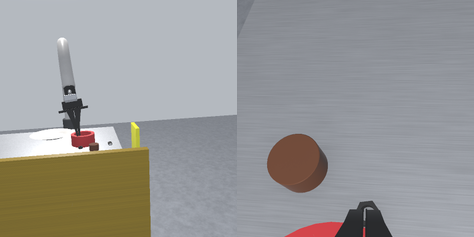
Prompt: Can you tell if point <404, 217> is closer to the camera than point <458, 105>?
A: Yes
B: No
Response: A

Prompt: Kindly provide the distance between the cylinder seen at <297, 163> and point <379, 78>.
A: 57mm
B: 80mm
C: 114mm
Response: C

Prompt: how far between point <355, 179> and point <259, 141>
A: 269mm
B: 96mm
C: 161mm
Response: B

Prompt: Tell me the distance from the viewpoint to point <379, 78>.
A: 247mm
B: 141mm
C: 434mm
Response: A

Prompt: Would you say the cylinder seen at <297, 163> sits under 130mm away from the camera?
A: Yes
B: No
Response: B

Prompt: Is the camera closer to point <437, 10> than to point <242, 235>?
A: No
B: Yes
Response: A

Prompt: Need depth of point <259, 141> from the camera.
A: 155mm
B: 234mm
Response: B

